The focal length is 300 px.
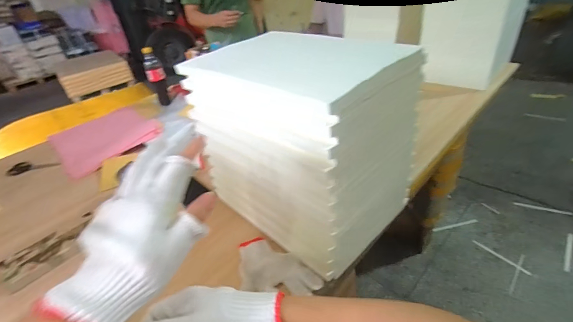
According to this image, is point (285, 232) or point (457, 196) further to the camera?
point (457, 196)

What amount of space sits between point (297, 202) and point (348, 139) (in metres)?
0.153

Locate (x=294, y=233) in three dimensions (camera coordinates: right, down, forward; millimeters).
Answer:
(15, 133, 558)

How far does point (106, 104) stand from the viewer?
1.962 meters

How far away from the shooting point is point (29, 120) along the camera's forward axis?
1769mm

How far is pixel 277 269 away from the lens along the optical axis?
0.575 meters

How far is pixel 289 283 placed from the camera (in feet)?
1.813

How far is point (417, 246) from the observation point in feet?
4.796

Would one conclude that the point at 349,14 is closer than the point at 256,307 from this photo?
No

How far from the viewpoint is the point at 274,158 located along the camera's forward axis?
1.656 feet

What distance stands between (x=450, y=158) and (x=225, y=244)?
38.98 inches

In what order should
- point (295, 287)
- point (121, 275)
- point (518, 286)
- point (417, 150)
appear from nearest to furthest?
1. point (121, 275)
2. point (295, 287)
3. point (417, 150)
4. point (518, 286)

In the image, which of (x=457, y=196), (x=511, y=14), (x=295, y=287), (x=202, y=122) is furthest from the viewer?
(x=457, y=196)

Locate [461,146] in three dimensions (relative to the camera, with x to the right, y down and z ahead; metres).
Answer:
(0.688, -0.058, 1.187)

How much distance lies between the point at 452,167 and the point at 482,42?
474 millimetres

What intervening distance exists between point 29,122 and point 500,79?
2.384 m

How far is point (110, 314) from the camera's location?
20.9 cm

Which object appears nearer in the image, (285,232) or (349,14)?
(285,232)

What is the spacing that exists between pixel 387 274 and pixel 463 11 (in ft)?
3.686

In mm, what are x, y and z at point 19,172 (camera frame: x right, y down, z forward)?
(-890, 38, 1008)

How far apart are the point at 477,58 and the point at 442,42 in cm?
13.7

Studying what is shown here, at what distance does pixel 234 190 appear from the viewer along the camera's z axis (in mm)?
689

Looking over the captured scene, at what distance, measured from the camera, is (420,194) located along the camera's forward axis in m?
1.372
